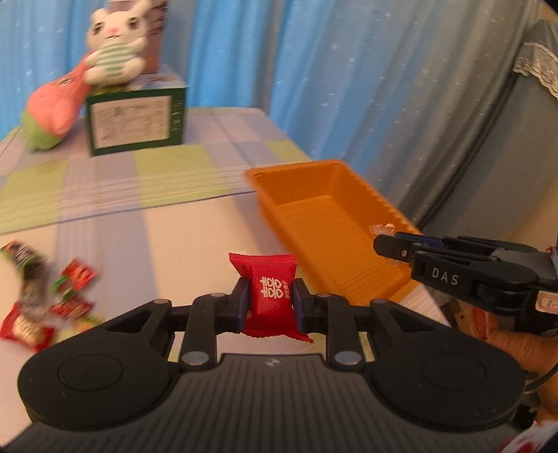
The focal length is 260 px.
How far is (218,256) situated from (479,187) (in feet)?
3.572

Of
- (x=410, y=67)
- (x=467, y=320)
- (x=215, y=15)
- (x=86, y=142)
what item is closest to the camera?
(x=86, y=142)

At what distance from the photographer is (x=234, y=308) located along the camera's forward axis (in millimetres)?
99

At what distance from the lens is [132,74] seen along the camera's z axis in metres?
0.375

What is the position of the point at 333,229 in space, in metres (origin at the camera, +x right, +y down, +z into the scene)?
(0.104, 0.015, 0.435)

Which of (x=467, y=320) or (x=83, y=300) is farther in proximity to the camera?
(x=467, y=320)

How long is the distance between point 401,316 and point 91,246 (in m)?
0.357

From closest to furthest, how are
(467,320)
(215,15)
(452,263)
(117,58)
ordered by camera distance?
1. (452,263)
2. (117,58)
3. (215,15)
4. (467,320)

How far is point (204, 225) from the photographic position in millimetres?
372

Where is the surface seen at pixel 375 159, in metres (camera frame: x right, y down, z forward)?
(0.456, -0.270, 1.070)

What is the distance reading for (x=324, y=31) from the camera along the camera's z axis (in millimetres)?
664

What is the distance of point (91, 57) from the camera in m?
0.325

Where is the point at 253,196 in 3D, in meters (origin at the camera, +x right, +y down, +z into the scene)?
(-0.032, -0.042, 0.447)

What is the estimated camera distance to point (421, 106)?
34.05 inches

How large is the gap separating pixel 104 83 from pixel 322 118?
704 millimetres

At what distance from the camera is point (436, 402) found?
0.038 m

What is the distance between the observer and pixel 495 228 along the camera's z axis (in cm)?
83.0

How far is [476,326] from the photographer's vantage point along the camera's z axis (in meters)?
0.931

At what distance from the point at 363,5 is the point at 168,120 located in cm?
68.6

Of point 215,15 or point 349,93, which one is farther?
point 349,93

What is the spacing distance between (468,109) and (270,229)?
1154mm

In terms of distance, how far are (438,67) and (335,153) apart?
587 mm

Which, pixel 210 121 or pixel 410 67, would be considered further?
pixel 410 67
